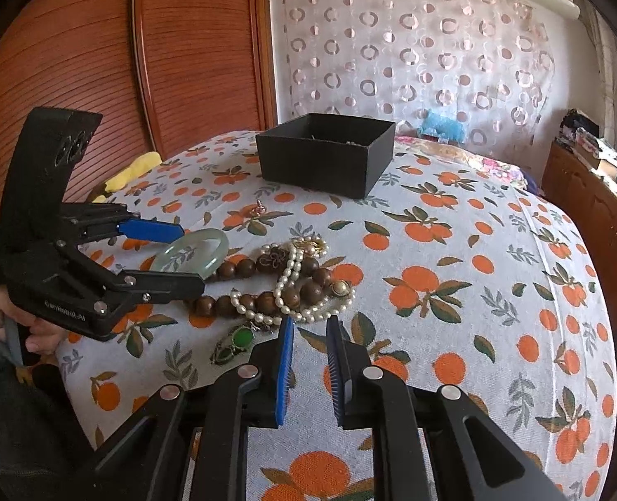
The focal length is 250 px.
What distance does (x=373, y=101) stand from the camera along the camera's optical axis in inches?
71.06

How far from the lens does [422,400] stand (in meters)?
0.07

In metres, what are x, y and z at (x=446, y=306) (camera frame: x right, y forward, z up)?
(0.091, 0.147, -0.036)

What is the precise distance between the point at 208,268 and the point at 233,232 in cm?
5.6

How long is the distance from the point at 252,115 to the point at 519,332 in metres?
1.46

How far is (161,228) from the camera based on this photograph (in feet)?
0.64

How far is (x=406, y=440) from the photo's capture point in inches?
1.76

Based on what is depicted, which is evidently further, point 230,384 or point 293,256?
point 293,256

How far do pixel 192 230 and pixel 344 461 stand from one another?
224mm

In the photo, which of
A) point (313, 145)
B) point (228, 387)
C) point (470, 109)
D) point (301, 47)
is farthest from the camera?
point (301, 47)

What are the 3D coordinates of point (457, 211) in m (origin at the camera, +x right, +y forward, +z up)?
(0.154, 0.229, 0.042)

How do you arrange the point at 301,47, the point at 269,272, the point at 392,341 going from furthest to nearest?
the point at 301,47, the point at 269,272, the point at 392,341

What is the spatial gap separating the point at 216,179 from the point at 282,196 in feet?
0.37

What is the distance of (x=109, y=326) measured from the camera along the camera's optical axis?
88 millimetres

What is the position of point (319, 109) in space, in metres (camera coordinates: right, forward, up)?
(0.093, 2.053, 1.280)

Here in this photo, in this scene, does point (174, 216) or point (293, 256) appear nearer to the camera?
point (293, 256)

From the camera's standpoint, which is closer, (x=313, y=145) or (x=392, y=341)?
(x=392, y=341)

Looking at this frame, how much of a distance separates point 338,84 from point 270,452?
2.32m

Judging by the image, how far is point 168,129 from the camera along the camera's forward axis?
0.83 metres

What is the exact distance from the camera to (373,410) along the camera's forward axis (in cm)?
6.1

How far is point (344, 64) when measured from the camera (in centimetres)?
168.3

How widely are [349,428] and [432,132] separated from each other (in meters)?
2.09

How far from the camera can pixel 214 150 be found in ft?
1.36
